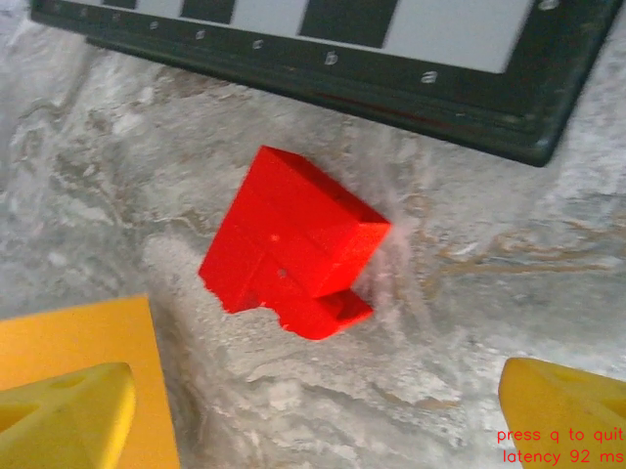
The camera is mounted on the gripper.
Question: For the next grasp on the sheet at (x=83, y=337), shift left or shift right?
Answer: left

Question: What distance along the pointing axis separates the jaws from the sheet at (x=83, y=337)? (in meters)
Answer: 0.095

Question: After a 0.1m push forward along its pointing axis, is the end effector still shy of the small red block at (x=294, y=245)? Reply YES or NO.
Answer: NO

